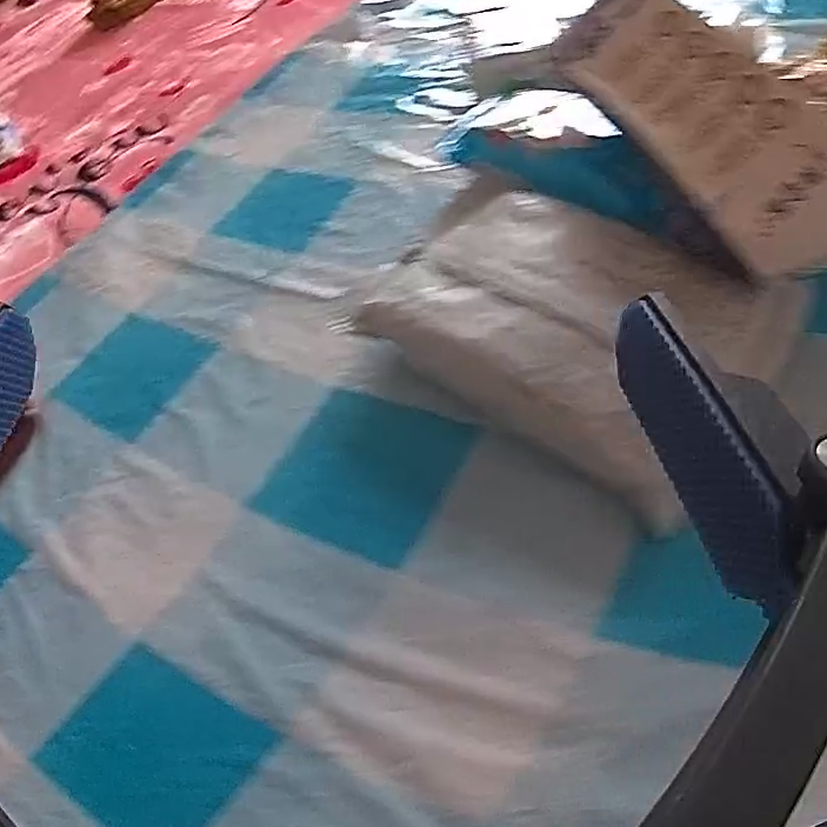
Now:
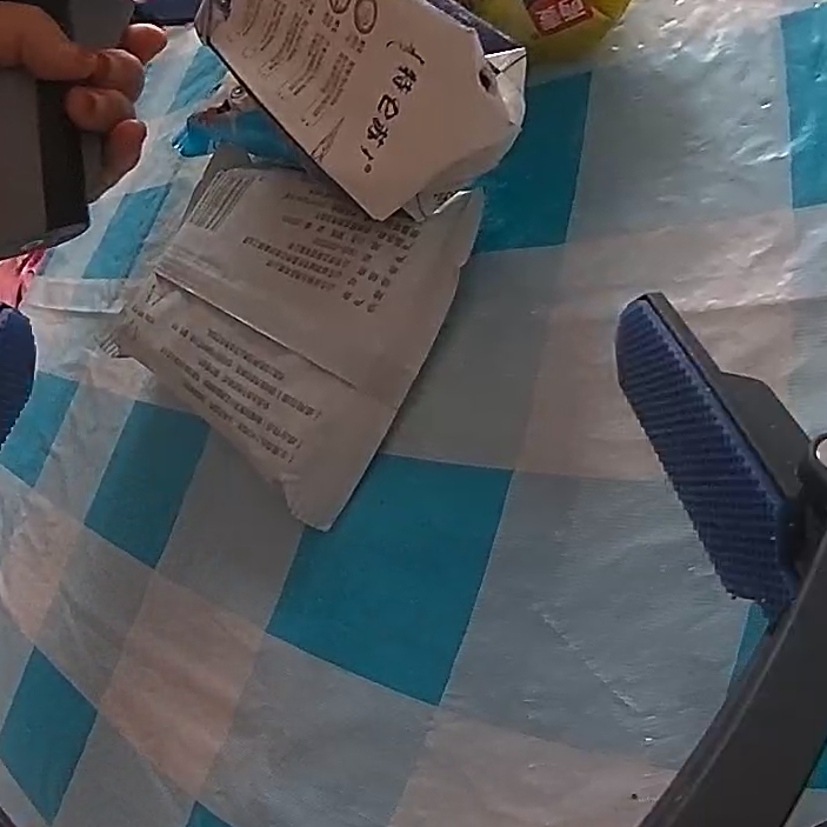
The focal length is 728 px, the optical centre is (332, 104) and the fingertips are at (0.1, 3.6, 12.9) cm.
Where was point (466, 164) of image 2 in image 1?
out of view
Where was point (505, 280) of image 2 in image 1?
[818, 354]
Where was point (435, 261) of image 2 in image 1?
[766, 327]
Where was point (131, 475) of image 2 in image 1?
[342, 469]
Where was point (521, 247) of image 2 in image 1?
[826, 334]
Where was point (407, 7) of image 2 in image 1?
[818, 123]
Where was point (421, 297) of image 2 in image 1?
[756, 351]
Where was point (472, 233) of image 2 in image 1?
[798, 314]
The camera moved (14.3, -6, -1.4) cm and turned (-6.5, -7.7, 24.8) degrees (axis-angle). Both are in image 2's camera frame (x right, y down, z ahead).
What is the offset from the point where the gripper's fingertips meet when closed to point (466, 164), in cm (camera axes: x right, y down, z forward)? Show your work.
Same point in image 1: out of view, so can't triangulate
Depth ≈ 16.7 cm
Right of the camera = (x - centre x) · depth / focal length = (466 - 332) · 16.7 / 728 = 3.1 cm
Down from the camera = (y - centre y) · depth / focal length = (164 - 104) · 16.7 / 728 = 1.4 cm
From the fingertips = (right, down, depth) - fingertips = (3.1, 1.4, 16.7) - (0.1, 3.6, 12.9) = (3.0, -2.2, 3.8) cm
Between the fingers? no
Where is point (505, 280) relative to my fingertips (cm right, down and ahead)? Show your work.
Same point in image 1: (818, 354)
Lens distortion: too large to triangulate
Depth ≈ 17.2 cm
Right of the camera ≈ 4.3 cm
Down from the camera ≈ 4.3 cm
From the fingertips = (right, down, depth) - fingertips = (4.3, 4.3, 17.2) - (0.1, 3.6, 12.9) = (4.2, 0.7, 4.3) cm
Between the fingers? no
